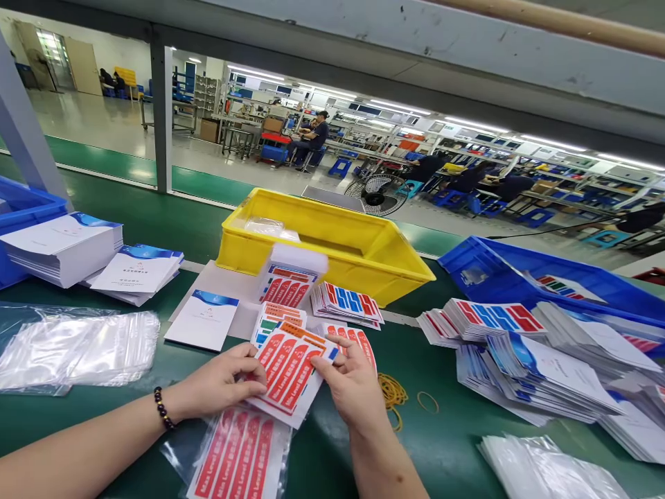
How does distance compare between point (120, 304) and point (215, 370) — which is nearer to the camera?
point (215, 370)

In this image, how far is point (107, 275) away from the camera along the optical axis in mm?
270

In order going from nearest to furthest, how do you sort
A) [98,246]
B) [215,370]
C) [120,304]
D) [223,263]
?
[215,370], [98,246], [120,304], [223,263]

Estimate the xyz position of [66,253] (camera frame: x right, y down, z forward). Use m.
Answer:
(-0.383, 0.008, 0.215)

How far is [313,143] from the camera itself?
14.676 ft

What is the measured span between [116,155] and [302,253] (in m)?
5.811

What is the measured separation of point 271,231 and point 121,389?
58.2cm

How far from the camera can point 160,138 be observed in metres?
0.553

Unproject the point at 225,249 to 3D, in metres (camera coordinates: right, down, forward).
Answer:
(-0.241, 0.000, 0.463)

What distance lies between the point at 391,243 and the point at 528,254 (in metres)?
0.717

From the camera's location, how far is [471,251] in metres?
0.998

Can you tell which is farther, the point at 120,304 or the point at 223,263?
the point at 223,263

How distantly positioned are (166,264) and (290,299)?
26.6 centimetres

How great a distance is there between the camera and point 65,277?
22.7 centimetres

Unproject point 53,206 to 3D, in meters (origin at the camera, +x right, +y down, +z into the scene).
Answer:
(-0.462, -0.101, 0.239)

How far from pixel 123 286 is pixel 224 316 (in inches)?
7.54

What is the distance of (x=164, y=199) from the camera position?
0.691 m

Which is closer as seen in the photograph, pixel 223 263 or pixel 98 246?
pixel 98 246

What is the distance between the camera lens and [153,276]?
1.016 feet

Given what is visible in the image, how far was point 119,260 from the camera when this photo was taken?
30.0 cm

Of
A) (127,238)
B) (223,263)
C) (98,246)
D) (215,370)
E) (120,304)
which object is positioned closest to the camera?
(215,370)

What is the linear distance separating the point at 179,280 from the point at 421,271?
1.762ft

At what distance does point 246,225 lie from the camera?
679 millimetres
